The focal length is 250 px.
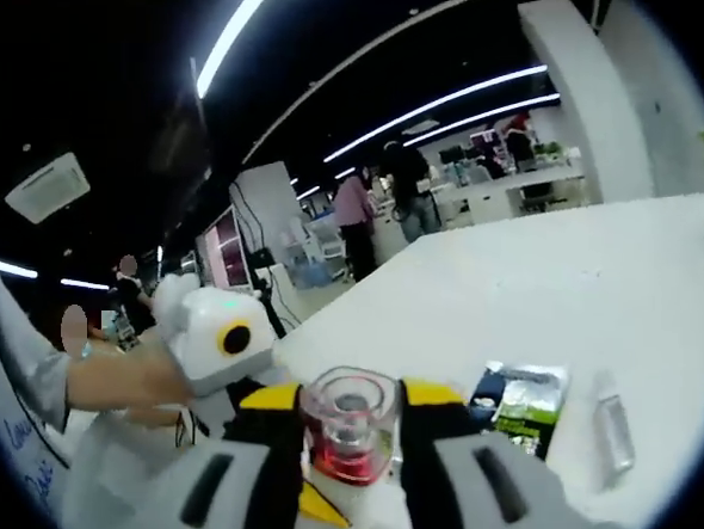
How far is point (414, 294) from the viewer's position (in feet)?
1.942

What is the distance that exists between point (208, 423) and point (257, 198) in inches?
179.87

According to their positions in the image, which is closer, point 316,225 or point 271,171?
point 316,225

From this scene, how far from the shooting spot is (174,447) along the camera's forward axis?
16.90 inches

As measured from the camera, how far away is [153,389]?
159mm

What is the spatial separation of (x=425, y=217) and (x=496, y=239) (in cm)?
168.4

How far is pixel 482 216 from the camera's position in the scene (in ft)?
6.872

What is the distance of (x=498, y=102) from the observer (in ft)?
11.295

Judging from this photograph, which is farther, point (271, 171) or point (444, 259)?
point (271, 171)

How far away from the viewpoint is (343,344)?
0.494 m

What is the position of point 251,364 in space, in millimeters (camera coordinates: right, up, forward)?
(-74, -73, 162)

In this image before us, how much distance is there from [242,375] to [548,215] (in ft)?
3.402

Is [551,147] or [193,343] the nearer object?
[193,343]

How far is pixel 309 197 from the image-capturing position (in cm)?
513.7

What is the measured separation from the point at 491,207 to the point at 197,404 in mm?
2414

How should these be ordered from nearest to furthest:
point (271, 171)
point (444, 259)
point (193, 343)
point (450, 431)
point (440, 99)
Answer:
point (450, 431) → point (193, 343) → point (444, 259) → point (440, 99) → point (271, 171)

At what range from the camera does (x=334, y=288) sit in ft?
11.127

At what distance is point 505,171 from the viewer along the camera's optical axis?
3.141 metres

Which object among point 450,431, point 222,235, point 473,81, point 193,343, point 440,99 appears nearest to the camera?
point 450,431

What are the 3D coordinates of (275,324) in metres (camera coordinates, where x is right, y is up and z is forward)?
(-0.262, -0.202, 0.807)

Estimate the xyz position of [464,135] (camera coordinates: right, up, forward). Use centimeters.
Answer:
(222.5, 257.4, 414.1)

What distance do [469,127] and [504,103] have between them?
3.074ft

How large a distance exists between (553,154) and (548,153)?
0.101 m
